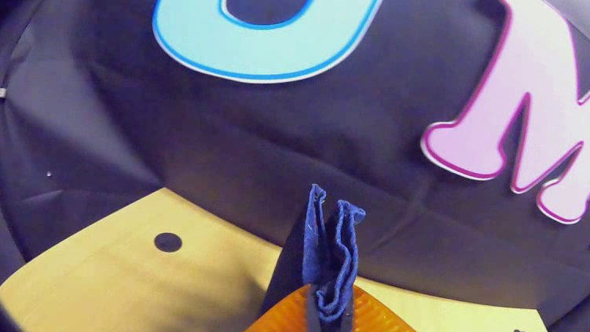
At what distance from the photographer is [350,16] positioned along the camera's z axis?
21.7 centimetres

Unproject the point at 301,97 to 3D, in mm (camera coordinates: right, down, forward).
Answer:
(5, -89, 277)

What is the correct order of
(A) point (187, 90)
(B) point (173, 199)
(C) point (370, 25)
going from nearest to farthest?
(C) point (370, 25) → (A) point (187, 90) → (B) point (173, 199)

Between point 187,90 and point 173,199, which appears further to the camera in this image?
point 173,199

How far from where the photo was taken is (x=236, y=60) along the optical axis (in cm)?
27.0

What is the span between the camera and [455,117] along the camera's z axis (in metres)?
0.24

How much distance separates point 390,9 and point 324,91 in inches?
5.17

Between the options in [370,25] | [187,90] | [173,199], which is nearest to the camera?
[370,25]

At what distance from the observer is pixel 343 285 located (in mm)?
123

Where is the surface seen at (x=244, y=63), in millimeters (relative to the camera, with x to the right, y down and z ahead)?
(-62, -135, 269)

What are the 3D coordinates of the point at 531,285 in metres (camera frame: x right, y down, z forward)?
(0.536, 0.319, 0.319)

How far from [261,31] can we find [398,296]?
596 millimetres

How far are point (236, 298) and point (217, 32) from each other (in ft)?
1.48

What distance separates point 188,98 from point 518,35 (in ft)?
1.42

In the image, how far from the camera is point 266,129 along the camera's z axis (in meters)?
0.32

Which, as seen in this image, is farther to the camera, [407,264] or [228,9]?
[407,264]

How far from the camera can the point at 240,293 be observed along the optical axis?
0.38 metres

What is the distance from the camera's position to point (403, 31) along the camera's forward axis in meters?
0.21

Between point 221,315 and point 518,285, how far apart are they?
0.62 meters

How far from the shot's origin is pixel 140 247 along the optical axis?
39.8 cm

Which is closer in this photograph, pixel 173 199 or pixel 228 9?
pixel 228 9

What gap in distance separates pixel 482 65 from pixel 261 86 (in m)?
0.26

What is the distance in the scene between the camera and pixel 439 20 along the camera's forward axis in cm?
19.3
